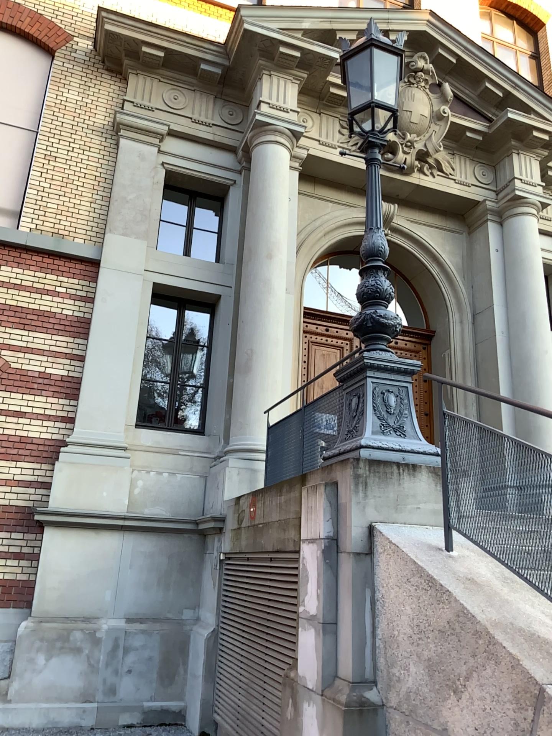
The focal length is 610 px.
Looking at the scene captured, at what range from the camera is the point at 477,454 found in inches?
129

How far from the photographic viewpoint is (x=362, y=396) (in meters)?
4.18

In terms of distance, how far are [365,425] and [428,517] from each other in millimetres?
726

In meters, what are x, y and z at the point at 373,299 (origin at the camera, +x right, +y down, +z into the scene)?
(0.73, -0.45, 4.50)

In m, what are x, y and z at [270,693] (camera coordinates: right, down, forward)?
(-0.03, 2.46, 4.51)

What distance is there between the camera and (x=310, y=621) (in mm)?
3529

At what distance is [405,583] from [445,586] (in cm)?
36

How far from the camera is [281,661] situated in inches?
174

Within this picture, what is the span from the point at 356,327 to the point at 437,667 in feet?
7.87

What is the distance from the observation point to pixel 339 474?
3.85 metres

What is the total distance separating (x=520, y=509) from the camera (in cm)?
292

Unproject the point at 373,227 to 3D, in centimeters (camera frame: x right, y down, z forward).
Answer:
(77, -103, 474)

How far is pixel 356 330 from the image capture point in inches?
179

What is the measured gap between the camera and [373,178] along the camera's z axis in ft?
15.7

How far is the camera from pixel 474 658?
8.48 ft
